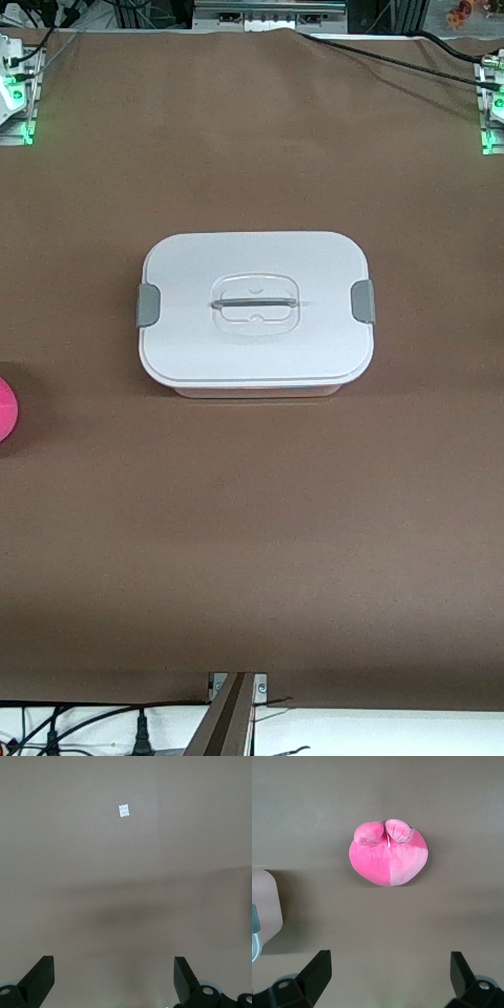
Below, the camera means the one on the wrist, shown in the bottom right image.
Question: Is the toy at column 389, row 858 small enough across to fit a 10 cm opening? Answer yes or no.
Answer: no

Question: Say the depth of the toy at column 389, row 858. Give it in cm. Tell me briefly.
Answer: It's about 42.0 cm away.

